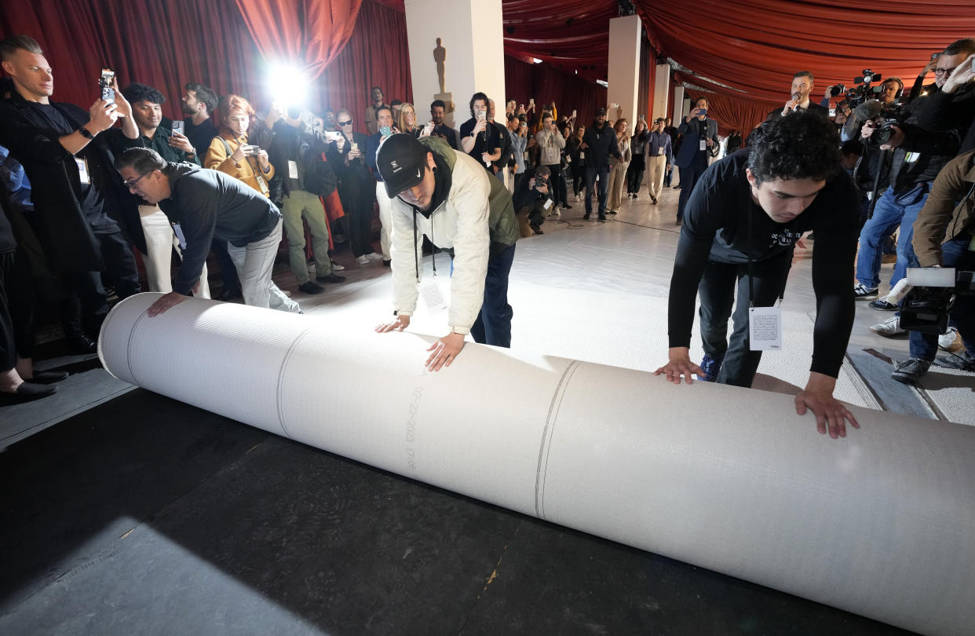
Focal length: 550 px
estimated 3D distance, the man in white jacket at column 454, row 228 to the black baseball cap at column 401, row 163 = 0.4 metres
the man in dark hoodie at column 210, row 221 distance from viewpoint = 2.5 metres
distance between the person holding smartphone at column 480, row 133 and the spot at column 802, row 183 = 3.9 metres
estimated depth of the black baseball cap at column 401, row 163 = 1.7 metres
